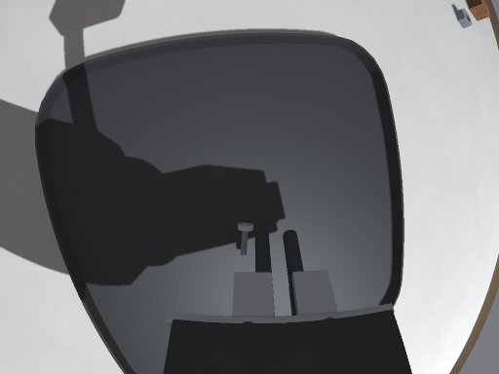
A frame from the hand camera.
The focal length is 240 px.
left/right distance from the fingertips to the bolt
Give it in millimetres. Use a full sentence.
Laterally, the bolt lies away from the gripper tips by 19 mm to the left.
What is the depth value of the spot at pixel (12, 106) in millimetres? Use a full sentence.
The camera is separated from the spot at pixel (12, 106) by 105 mm.
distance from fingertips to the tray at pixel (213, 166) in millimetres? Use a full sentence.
From the fingertips, the distance to the tray comes to 56 mm.
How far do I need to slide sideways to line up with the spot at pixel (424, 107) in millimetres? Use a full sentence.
Taken left-right from the claw, the spot at pixel (424, 107) is located 168 mm to the right.
